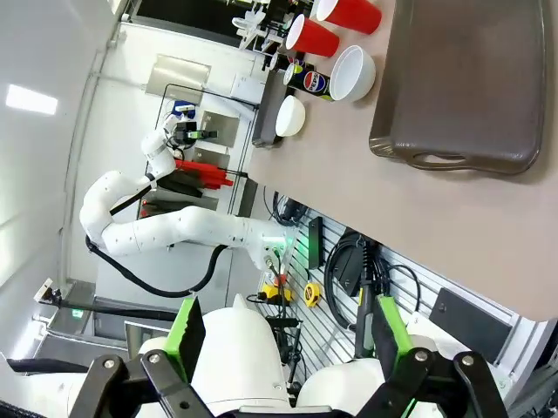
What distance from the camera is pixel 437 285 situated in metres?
0.492

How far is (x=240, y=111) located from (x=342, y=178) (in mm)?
4163

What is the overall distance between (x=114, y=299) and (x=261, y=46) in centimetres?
411.2

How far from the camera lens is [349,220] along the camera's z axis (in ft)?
1.770

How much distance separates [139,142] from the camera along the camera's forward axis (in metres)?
4.005

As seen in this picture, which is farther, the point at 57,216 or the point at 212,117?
the point at 212,117

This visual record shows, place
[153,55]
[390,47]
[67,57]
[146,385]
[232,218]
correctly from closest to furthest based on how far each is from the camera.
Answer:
[146,385] → [390,47] → [232,218] → [67,57] → [153,55]

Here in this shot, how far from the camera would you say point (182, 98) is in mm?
4042

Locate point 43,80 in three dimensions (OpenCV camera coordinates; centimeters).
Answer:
(-249.1, -142.2, 242.8)

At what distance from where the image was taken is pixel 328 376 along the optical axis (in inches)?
13.28

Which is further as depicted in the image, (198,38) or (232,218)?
(198,38)

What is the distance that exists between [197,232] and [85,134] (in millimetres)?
3888

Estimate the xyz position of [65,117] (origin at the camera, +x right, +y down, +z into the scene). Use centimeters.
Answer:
(-264.7, -120.6, 314.2)

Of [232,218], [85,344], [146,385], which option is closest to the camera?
[146,385]

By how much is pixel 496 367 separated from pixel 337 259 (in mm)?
489

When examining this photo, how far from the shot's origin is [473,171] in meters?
0.311

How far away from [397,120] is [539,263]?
306mm

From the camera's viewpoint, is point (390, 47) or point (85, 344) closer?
point (390, 47)

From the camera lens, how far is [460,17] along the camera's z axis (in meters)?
0.326

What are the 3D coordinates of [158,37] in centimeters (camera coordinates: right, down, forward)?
(-173.2, -253.4, 377.2)

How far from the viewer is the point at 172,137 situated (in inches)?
42.53

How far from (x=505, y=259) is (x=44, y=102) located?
3.851 metres

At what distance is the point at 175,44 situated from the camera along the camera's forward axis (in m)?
3.869
